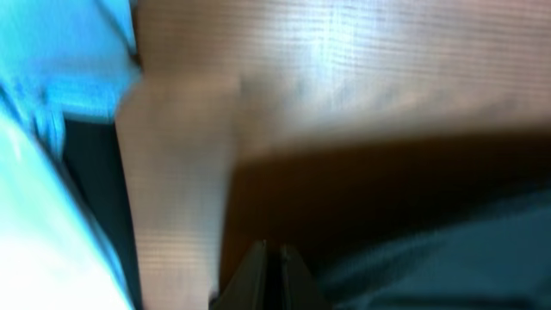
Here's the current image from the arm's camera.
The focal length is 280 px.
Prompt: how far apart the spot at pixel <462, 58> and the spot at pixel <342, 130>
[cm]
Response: About 8.7 centimetres

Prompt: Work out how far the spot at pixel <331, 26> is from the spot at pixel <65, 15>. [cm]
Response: About 13.8 centimetres

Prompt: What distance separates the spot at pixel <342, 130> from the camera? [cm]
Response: About 19.0 centimetres

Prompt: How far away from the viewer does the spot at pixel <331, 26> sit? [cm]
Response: About 16.4 centimetres

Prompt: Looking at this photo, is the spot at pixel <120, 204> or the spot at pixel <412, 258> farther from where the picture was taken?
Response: The spot at pixel <412, 258>

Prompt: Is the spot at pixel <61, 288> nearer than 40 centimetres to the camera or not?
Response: Yes

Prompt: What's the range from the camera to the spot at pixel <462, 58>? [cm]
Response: About 17.6 centimetres

